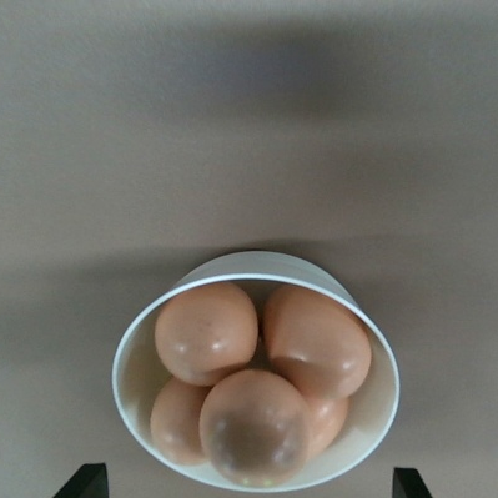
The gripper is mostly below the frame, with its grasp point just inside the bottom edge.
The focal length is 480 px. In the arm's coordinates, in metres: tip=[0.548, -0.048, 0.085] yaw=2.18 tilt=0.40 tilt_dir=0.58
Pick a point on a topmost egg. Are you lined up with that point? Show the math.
Topmost egg: pixel (252, 427)
Going straight down, the gripper lands at: (256, 445)
Gap right in the picture ≈ -0.002 m
Gap up in the picture ≈ 0.006 m
Picture right, in the arm's axes = (cos(yaw), sin(yaw)) = (cos(2.18), sin(2.18)) = (-0.572, 0.820)
Picture up, in the arm's axes = (-sin(yaw), cos(yaw)) = (-0.820, -0.572)
Move = gap right · picture right + gap up · picture up = -0.002 · (-0.572, 0.820) + 0.006 · (-0.820, -0.572) = (-0.004, -0.005) m
Target = tip + move = (0.548, -0.048) + (-0.004, -0.005) = (0.544, -0.053) m
Distance to move = √((-0.004)² + (-0.005)²) = 0.006 m
Lined up (within 0.02 m)? 0.006 < 0.02, so yes
